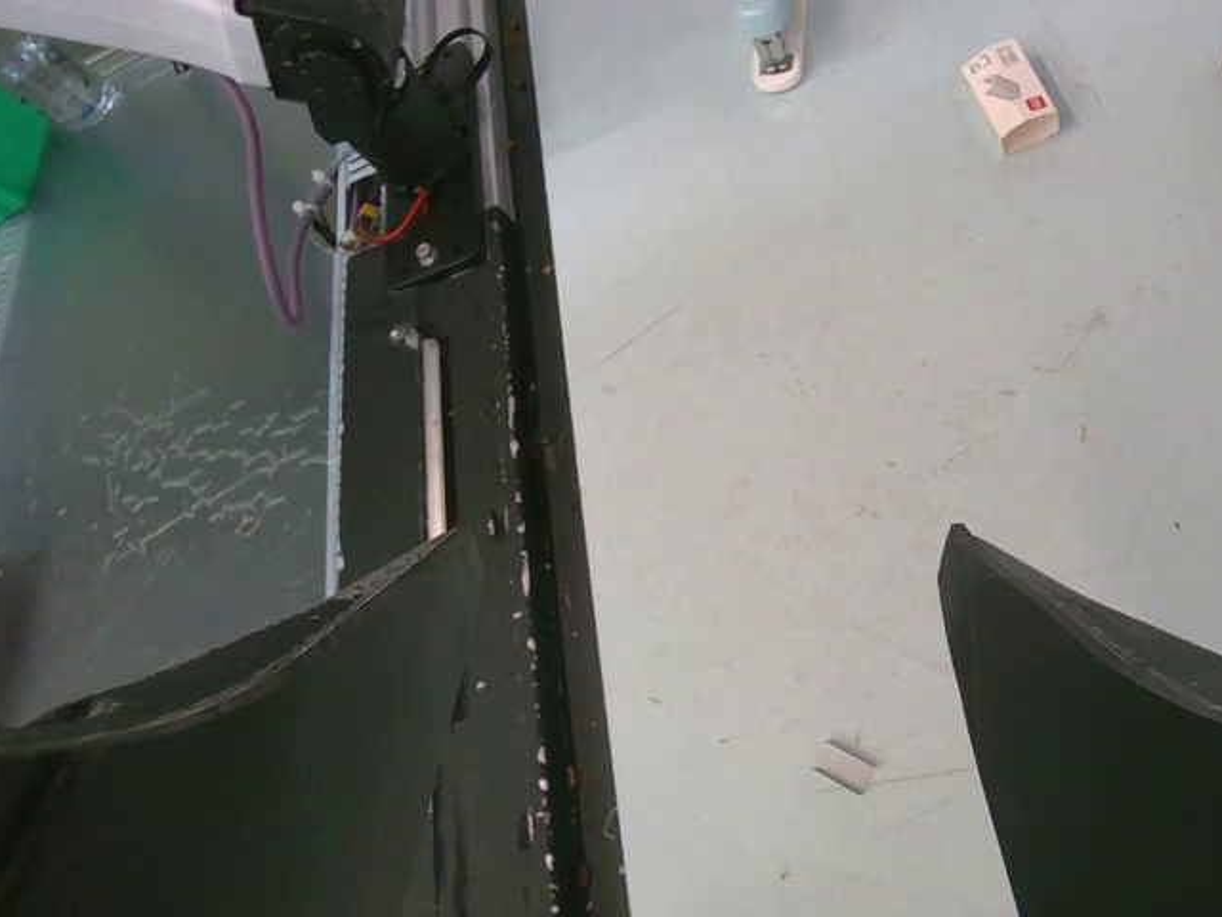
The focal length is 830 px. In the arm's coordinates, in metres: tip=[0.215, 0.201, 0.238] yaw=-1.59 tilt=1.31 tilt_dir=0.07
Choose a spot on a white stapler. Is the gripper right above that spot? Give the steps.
White stapler: pixel (778, 77)
Where the gripper would land: (880, 698)
Error right in the image ≈ -0.030 m
Error up in the image ≈ 0.354 m
Image right, in the arm's axes = (cos(yaw), sin(yaw)) = (cos(-1.59), sin(-1.59)) = (-0.019, -1.000)
Image up, in the arm's axes = (-sin(yaw), cos(yaw)) = (1.000, -0.019)
Move = error right * image right + error up * image up = -0.030 * (-0.019, -1.000) + 0.354 * (1.000, -0.019) = (0.355, 0.023) m
Target = tip + move = (0.215, 0.201) + (0.355, 0.023) = (0.570, 0.224) m
Length of the move = sqrt(0.355^2 + 0.023^2) = 0.356 m
Lined up (within 0.02 m)? 0.356 >= 0.02, so no
